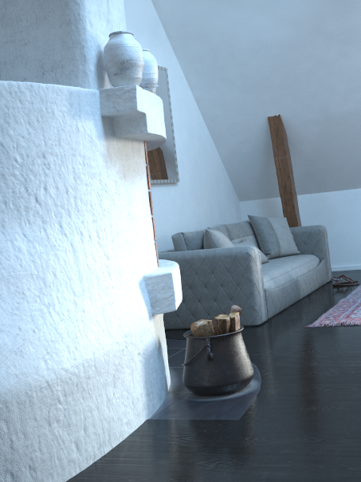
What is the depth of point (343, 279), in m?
7.25
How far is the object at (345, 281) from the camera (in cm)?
713.9
